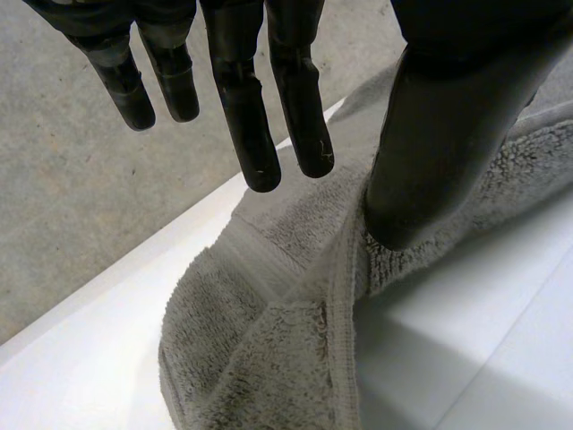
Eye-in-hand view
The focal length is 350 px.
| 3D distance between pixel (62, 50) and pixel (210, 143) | 9.7 in |
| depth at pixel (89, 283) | 20.9 in |
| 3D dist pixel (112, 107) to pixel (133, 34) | 4.7 in |
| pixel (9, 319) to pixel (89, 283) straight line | 4.5 in |
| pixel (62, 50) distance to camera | 19.6 in |
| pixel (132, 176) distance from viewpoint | 22.0 in |
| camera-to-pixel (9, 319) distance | 19.7 in |
